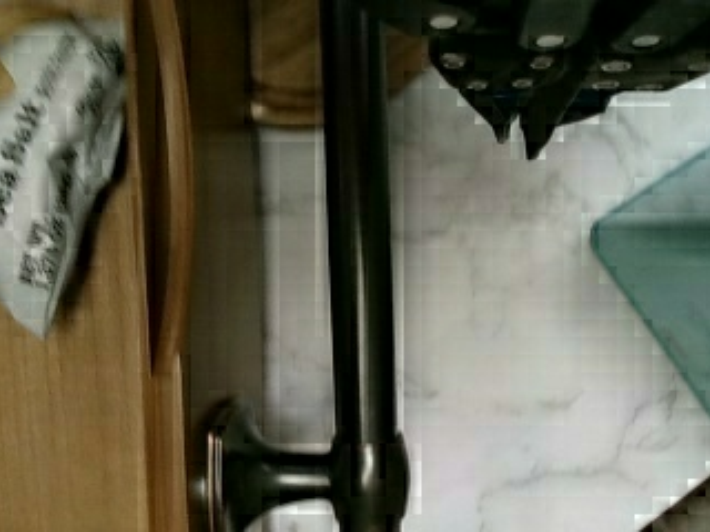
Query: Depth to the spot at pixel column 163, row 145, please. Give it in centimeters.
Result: The depth is 22cm.
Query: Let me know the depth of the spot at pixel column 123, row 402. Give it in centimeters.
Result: Estimated at 30cm.
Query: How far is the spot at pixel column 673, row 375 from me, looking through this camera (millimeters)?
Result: I'd estimate 298mm.
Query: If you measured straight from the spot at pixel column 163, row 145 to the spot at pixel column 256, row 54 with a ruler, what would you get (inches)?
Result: Estimated: 4in.
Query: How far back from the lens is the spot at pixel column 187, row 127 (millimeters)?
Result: About 218mm.
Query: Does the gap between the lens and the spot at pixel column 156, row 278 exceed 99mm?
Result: yes
